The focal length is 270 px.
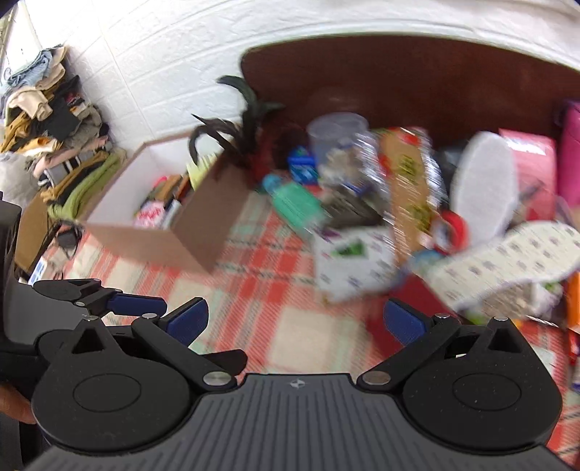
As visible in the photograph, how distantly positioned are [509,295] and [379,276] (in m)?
0.156

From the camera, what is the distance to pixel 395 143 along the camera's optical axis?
0.309 m

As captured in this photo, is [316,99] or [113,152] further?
[113,152]

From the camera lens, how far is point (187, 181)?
533 millimetres

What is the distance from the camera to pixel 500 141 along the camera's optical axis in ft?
0.721

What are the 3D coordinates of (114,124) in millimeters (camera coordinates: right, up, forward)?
(-517, 315, 595)

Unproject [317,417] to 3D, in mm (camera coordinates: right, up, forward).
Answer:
(4, -36, 45)

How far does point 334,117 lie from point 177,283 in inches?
14.66

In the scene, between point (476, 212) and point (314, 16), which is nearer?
point (476, 212)

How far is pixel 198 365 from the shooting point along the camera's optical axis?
0.061 metres

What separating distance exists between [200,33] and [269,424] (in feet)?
1.728

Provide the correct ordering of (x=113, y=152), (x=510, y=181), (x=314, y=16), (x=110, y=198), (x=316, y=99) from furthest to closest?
1. (x=113, y=152)
2. (x=110, y=198)
3. (x=316, y=99)
4. (x=314, y=16)
5. (x=510, y=181)

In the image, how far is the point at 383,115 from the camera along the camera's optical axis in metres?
0.382

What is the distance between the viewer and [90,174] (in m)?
0.589

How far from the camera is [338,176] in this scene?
413mm

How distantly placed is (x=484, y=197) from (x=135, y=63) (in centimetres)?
67.9

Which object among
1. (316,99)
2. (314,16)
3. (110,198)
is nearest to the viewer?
(314,16)

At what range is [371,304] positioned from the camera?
32.4 cm

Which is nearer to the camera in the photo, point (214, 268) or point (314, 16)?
point (314, 16)

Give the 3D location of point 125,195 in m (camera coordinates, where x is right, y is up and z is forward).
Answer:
(-0.400, 0.093, 0.539)

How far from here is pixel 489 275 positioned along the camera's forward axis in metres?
0.238

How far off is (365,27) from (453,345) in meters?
0.400

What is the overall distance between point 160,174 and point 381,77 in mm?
567
